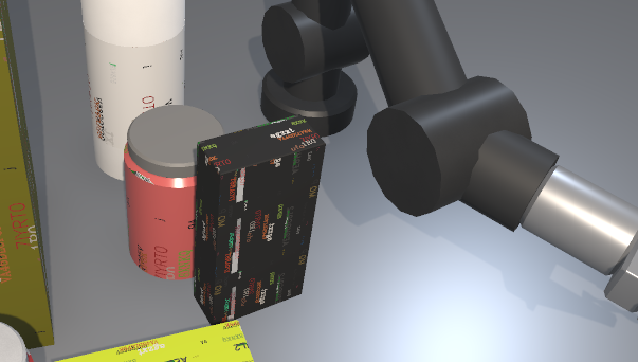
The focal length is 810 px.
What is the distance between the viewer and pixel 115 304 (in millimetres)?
673

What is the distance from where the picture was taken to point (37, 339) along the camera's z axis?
625mm

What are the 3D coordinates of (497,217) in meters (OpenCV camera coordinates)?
(0.121, 0.025, 0.555)

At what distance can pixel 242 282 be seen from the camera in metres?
0.646

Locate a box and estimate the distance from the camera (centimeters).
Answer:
[254,216], 60.1 centimeters

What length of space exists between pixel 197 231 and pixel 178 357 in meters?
0.096

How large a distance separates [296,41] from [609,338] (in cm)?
39.3

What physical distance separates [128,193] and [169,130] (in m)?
0.063

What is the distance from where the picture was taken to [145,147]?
61.9 centimetres

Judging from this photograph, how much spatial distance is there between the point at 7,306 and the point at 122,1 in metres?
0.253

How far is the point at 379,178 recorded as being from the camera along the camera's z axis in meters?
0.589

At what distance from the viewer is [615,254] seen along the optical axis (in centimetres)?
52.4

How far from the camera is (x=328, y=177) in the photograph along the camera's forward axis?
0.821 m

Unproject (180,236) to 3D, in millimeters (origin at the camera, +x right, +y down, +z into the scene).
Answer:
(-112, 45, 657)

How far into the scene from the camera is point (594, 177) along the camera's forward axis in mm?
872
